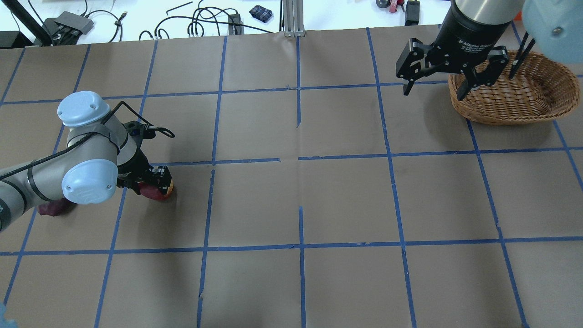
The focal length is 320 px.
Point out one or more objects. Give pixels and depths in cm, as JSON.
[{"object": "aluminium frame post", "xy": [294, 18], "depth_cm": 99.9}, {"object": "grey usb hub", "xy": [66, 29], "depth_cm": 122.7}, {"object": "black monitor stand", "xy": [8, 39], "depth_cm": 116.8}]
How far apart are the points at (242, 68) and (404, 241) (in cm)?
70.8
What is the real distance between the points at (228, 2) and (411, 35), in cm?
72.3
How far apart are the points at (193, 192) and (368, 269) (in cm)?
49.3
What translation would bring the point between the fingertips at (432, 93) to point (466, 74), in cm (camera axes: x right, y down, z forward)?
2.0, -1.2, -7.2
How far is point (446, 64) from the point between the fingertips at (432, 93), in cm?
9.2
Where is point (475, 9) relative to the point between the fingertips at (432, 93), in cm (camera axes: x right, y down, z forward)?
-2.7, -5.9, -18.0
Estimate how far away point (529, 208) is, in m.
0.797
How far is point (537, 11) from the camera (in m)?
0.263
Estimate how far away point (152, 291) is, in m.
0.762
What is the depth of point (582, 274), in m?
0.726
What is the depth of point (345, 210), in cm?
81.7
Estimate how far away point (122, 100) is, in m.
0.992
